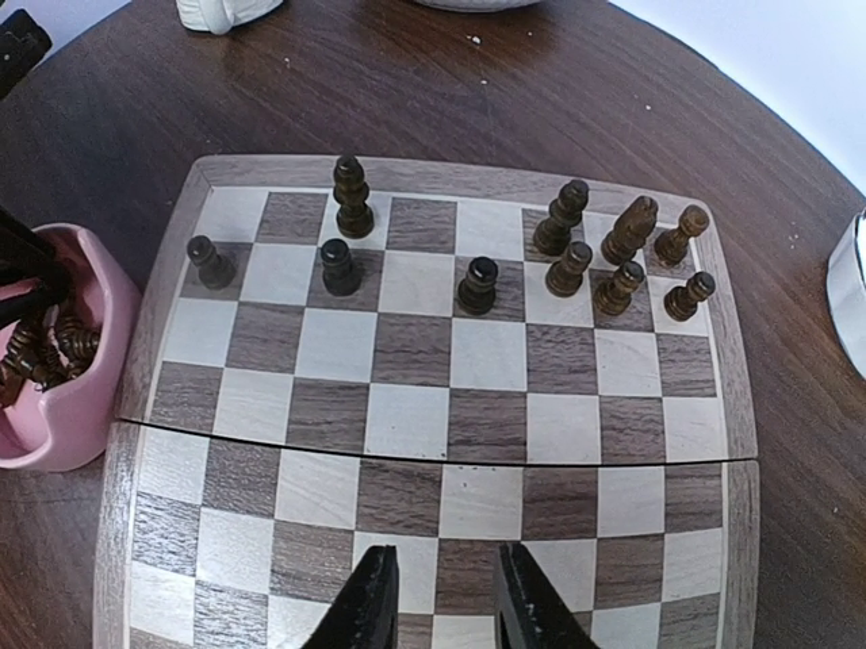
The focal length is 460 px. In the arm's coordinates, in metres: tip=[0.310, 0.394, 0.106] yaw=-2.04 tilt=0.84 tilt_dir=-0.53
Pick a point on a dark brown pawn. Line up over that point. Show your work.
Dark brown pawn: pixel (563, 277)
Going straight down, the gripper lands at: (437, 548)
Offset right in the picture ≈ 0.054 m
Offset up in the picture ≈ 0.104 m
Picture right, in the arm's axes = (cos(yaw), sin(yaw)) = (cos(-2.04), sin(-2.04)) = (-0.452, -0.892)
Picture up, in the arm's axes = (-sin(yaw), cos(yaw)) = (0.892, -0.452)
Move = offset right * picture right + offset up * picture up = 0.054 * (-0.452, -0.892) + 0.104 * (0.892, -0.452) = (0.068, -0.095) m
Target = tip + move = (0.310, 0.394) + (0.068, -0.095) = (0.378, 0.299) m
Distance to move = sqrt(0.068^2 + (-0.095)^2) = 0.117 m
Lined up already (within 0.02 m)? 0.117 >= 0.02, so no
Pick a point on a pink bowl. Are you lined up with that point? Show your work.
Pink bowl: pixel (56, 429)
Going straight down, the gripper lands at: (437, 548)
Offset right in the picture ≈ -0.152 m
Offset up in the picture ≈ 0.030 m
Picture right, in the arm's axes = (cos(yaw), sin(yaw)) = (cos(-2.04), sin(-2.04)) = (-0.452, -0.892)
Picture up, in the arm's axes = (-sin(yaw), cos(yaw)) = (0.892, -0.452)
Move = offset right * picture right + offset up * picture up = -0.152 * (-0.452, -0.892) + 0.030 * (0.892, -0.452) = (0.095, 0.122) m
Target = tip + move = (0.310, 0.394) + (0.095, 0.122) = (0.405, 0.516) m
Distance to move = sqrt(0.095^2 + 0.122^2) = 0.155 m
Lined up (within 0.02 m)? 0.155 >= 0.02, so no
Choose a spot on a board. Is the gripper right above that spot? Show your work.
Board: pixel (322, 426)
Going straight down, the gripper lands at: (437, 548)
Offset right in the picture ≈ -0.043 m
Offset up in the picture ≈ 0.045 m
Picture right, in the arm's axes = (cos(yaw), sin(yaw)) = (cos(-2.04), sin(-2.04)) = (-0.452, -0.892)
Picture up, in the arm's axes = (-sin(yaw), cos(yaw)) = (0.892, -0.452)
Move = offset right * picture right + offset up * picture up = -0.043 * (-0.452, -0.892) + 0.045 * (0.892, -0.452) = (0.060, 0.018) m
Target = tip + move = (0.310, 0.394) + (0.060, 0.018) = (0.370, 0.412) m
Distance to move = sqrt(0.060^2 + 0.018^2) = 0.063 m
Lined up (within 0.02 m)? 0.063 >= 0.02, so no
